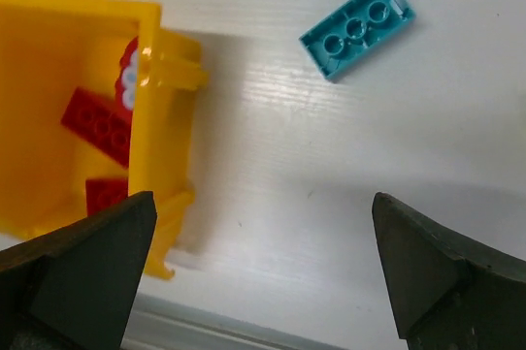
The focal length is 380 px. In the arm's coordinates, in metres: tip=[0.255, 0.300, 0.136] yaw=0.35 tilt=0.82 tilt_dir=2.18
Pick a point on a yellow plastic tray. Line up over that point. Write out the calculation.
Yellow plastic tray: pixel (30, 46)
Spot straight below the gripper: (317, 166)
Error right in the image ~ -0.181 m
Error up in the image ~ 0.082 m
Image right, in the arm's axes = (cos(yaw), sin(yaw)) = (cos(0.35), sin(0.35)) = (0.939, 0.343)
Image up, in the arm's axes = (-sin(yaw), cos(yaw)) = (-0.343, 0.939)
Move = error right * image right + error up * image up = -0.181 * (0.939, 0.343) + 0.082 * (-0.343, 0.939) = (-0.198, 0.015) m
New position = tip + move = (0.255, 0.300) + (-0.198, 0.015) = (0.057, 0.315) m
Distance to move = sqrt((-0.198)**2 + 0.015**2) = 0.199 m
Lined up to begin with (within 0.02 m)? 0.199 >= 0.02, so no
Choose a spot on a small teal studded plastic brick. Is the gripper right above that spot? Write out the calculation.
Small teal studded plastic brick: pixel (378, 12)
Spot straight below the gripper: (317, 166)
Error right in the image ~ 0.040 m
Error up in the image ~ 0.097 m
Image right, in the arm's axes = (cos(yaw), sin(yaw)) = (cos(0.35), sin(0.35)) = (0.939, 0.343)
Image up, in the arm's axes = (-sin(yaw), cos(yaw)) = (-0.343, 0.939)
Move = error right * image right + error up * image up = 0.040 * (0.939, 0.343) + 0.097 * (-0.343, 0.939) = (0.004, 0.105) m
New position = tip + move = (0.255, 0.300) + (0.004, 0.105) = (0.259, 0.405) m
Distance to move = sqrt(0.004**2 + 0.105**2) = 0.105 m
Lined up (within 0.02 m)? 0.105 >= 0.02, so no
